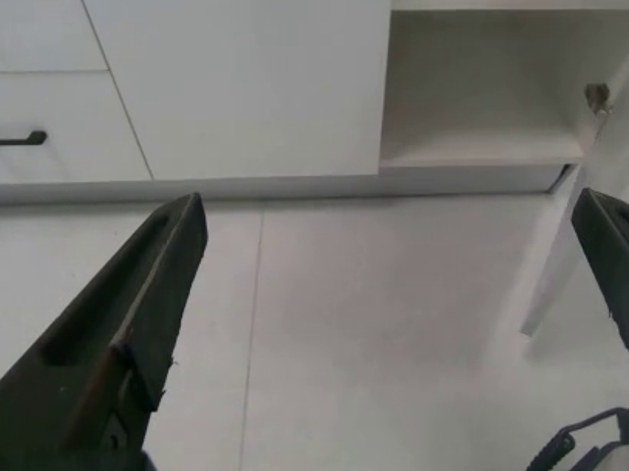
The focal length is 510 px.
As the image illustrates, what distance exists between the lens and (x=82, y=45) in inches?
27.55

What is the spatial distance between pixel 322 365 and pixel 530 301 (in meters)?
0.349

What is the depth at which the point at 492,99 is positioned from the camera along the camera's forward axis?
982 millimetres

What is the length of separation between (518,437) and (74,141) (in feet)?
2.673

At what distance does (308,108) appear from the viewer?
78.6 centimetres

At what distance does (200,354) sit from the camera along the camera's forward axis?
80.5 centimetres

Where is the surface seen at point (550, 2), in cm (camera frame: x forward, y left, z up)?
(66.4, -32.3, 32.1)

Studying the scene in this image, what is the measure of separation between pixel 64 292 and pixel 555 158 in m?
0.889

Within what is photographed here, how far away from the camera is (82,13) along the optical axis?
665 millimetres

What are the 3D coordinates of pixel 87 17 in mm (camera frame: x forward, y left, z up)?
(670, 294, 282)

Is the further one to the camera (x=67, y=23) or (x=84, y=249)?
(x=84, y=249)

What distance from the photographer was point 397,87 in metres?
1.011

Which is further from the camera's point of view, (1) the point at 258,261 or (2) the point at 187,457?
(1) the point at 258,261

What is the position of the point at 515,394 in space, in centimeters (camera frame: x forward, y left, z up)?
(75.2, -30.7, -24.5)

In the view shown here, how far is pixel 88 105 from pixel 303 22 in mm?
347

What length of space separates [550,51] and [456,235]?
423 millimetres

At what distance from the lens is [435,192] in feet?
3.302

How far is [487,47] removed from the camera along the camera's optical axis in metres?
1.097

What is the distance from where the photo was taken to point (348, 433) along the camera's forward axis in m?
0.722

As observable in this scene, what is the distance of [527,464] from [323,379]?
0.314m

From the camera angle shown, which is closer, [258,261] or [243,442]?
[243,442]
